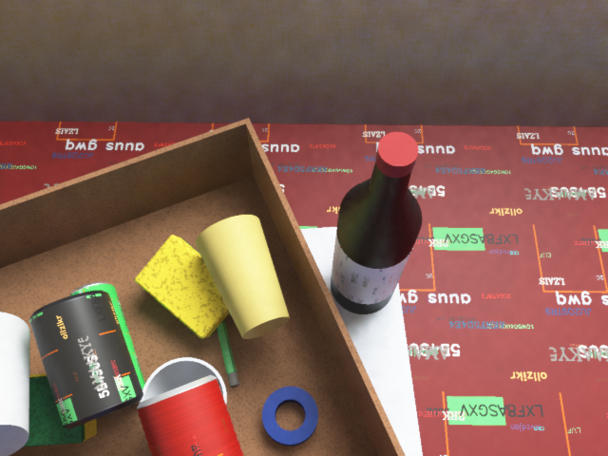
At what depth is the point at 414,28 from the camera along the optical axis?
0.846m

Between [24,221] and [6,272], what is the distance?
0.098 meters

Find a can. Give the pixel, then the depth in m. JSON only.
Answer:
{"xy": [85, 357], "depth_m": 0.543}

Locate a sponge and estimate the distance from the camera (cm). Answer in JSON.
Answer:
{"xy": [184, 287], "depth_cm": 67.3}

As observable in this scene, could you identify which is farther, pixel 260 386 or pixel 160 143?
pixel 160 143

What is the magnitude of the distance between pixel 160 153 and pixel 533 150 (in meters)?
0.478

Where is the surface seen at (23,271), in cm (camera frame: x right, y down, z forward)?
(-33.4, 5.1, 73.4)

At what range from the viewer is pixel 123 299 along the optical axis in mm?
720

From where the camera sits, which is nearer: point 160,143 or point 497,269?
point 497,269

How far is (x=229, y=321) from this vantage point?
70.9 cm

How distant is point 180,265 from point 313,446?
241mm

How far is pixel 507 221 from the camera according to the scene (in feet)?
2.515

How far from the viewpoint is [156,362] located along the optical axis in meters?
0.690

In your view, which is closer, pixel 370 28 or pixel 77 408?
pixel 77 408

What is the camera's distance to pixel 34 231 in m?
0.697

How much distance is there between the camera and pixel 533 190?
2.574ft

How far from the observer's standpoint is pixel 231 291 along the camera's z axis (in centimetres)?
61.6

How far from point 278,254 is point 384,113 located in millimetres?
398

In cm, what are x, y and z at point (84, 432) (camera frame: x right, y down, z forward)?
(-21.4, 19.9, 60.1)
